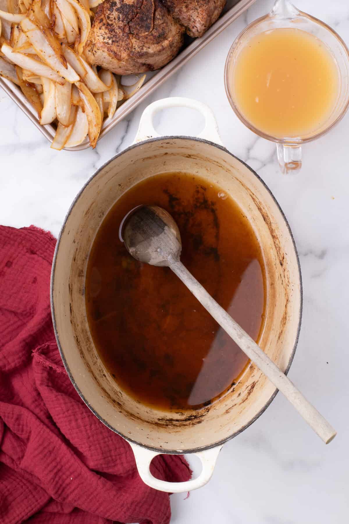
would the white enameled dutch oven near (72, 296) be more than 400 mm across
No
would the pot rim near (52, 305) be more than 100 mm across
Yes
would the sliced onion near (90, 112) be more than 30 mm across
No
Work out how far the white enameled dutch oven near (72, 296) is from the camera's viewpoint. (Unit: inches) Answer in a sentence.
The range from the camera to the white enameled dutch oven near (72, 296) is 26.5 in.
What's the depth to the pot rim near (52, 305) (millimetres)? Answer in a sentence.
The pot rim near (52, 305) is at a depth of 606 mm.
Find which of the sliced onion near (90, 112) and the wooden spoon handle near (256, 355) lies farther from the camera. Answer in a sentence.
Of the sliced onion near (90, 112) and the wooden spoon handle near (256, 355), the one with the larger depth is the sliced onion.
